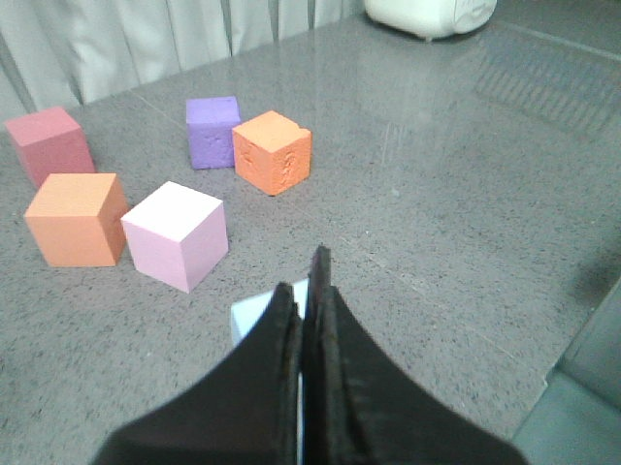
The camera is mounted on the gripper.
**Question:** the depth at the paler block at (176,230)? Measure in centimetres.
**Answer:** The depth is 38.0 cm.

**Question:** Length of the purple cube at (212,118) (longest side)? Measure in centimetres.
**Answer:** I'd say 7.9 cm.

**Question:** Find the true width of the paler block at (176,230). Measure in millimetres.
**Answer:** I'd put it at 92 mm.

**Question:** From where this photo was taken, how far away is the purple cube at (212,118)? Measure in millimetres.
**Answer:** It's 519 mm away.

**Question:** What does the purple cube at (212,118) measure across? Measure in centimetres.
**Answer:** That'd be about 4.6 cm.

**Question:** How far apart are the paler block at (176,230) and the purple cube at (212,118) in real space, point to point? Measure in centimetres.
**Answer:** Roughly 18.0 cm in a straight line.

